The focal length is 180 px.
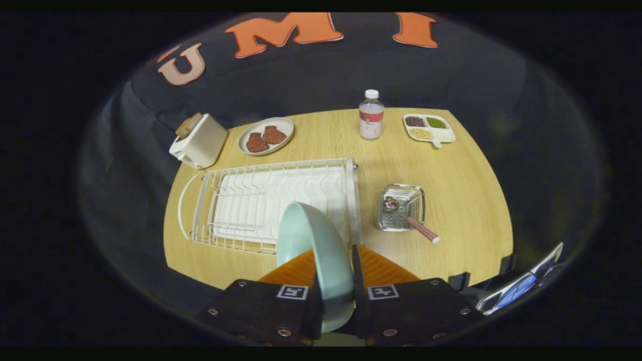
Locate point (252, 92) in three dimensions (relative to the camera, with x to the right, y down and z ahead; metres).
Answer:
(-0.256, -0.369, 0.548)

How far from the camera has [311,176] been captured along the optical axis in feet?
1.448

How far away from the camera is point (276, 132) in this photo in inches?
21.10

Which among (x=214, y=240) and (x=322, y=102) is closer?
(x=214, y=240)

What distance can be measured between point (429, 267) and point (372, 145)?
0.384 meters

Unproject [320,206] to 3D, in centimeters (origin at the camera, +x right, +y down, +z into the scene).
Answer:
(-0.2, 6.6, 40.0)

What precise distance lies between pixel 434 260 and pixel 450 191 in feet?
0.649

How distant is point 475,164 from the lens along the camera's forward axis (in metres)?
0.377

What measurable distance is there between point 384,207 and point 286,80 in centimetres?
54.6

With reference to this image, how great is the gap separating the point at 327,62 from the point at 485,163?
23.99 inches

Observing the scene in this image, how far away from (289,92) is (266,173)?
0.347m

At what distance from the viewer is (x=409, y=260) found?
30.6cm

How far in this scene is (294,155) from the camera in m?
0.500

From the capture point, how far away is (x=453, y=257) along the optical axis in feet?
0.920

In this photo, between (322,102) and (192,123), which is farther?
(322,102)

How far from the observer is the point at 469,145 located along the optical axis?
0.415 m

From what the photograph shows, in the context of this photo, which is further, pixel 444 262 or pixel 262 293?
pixel 444 262

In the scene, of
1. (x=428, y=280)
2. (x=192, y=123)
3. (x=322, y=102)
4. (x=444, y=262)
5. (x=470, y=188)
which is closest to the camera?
(x=428, y=280)

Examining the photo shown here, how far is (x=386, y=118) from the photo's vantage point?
0.523m

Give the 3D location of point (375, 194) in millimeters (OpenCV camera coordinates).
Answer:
(125, 37, 399)

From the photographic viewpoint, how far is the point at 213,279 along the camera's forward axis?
1.169 ft

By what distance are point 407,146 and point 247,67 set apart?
1.952ft

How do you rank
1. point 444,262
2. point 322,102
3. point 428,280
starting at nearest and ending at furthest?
point 428,280, point 444,262, point 322,102
